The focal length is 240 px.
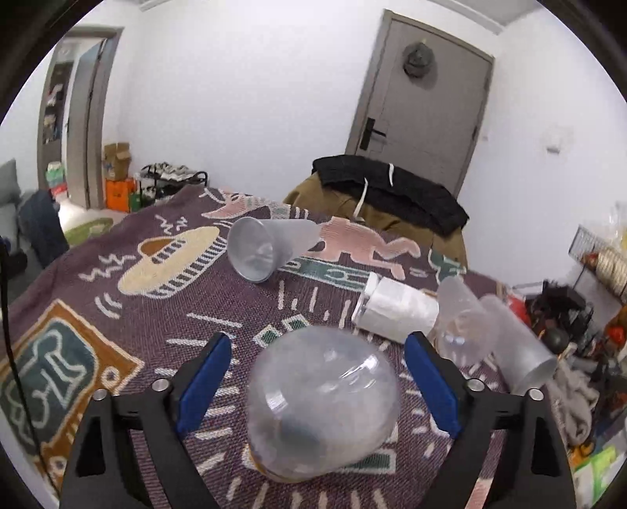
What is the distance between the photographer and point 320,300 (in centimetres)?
32.4

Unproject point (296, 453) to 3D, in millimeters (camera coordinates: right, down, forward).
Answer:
(-8, 68, 70)

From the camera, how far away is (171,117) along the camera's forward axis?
146.3 cm

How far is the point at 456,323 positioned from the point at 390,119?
5.166 feet

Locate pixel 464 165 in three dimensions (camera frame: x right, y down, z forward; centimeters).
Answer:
(107.4, -75.3, 140.1)

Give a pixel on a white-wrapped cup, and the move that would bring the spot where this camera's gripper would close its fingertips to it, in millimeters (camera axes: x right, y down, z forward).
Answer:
(395,309), offset (85, 8, 125)

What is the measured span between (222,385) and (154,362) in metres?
0.07

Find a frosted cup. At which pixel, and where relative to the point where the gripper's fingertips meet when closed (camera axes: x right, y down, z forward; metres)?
(266, 247), offset (-0.064, -0.064, 0.166)

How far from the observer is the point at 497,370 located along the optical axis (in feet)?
0.87

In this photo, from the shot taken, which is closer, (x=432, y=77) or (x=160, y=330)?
(x=160, y=330)

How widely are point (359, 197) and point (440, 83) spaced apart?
4.516 feet

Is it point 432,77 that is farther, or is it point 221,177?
point 221,177

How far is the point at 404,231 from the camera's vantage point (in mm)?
649

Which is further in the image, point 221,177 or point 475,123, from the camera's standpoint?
point 221,177

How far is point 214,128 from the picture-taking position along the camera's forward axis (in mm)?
1512

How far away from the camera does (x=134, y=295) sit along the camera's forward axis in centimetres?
23.7

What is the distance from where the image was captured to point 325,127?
1450 mm

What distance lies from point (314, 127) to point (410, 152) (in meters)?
0.69

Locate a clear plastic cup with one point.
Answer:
(320, 400)

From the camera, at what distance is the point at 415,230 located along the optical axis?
62.8 cm
